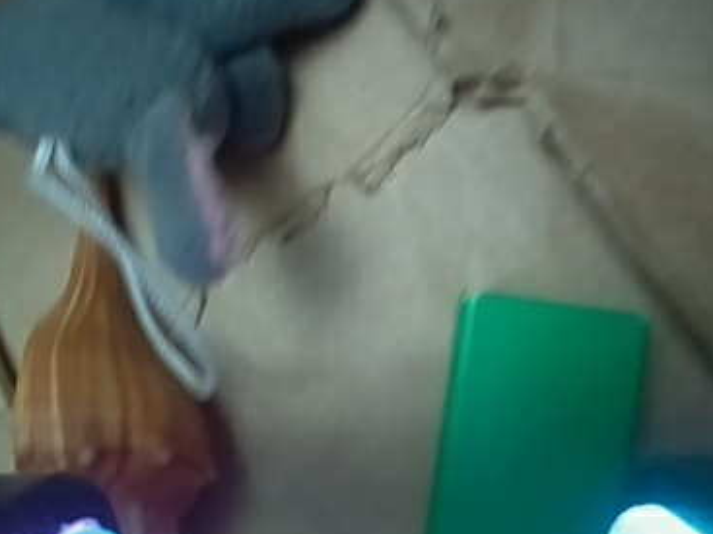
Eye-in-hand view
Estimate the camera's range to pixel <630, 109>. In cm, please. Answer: Looks like 11.6 cm.
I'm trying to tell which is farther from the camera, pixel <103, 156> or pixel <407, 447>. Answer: Pixel <407, 447> is more distant.
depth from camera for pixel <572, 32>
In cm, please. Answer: Approximately 11.8 cm.
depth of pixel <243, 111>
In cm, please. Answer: Roughly 11.4 cm from the viewpoint.
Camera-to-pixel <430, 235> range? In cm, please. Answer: 11.9 cm or so.
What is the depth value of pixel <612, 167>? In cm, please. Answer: Roughly 11.5 cm.
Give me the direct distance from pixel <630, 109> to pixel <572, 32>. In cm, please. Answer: It's about 1.8 cm.
